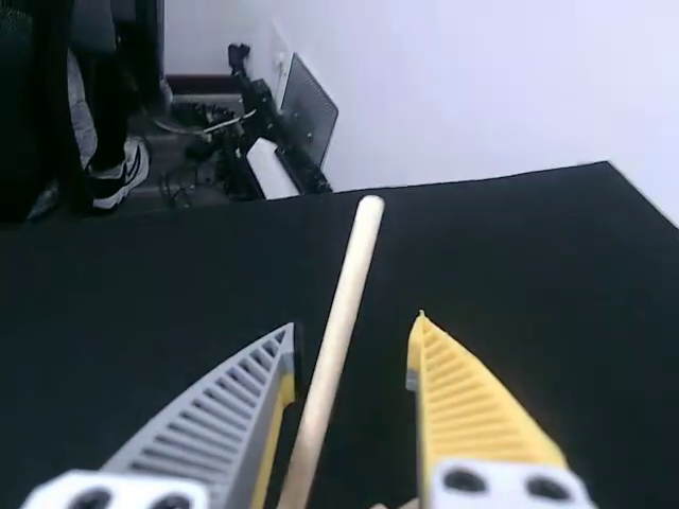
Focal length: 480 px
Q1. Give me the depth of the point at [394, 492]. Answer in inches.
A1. About 11 inches.

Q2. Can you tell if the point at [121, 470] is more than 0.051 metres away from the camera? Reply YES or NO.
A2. YES.

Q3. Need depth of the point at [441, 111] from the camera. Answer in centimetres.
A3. About 89 centimetres.

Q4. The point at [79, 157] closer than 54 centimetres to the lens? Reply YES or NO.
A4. NO.

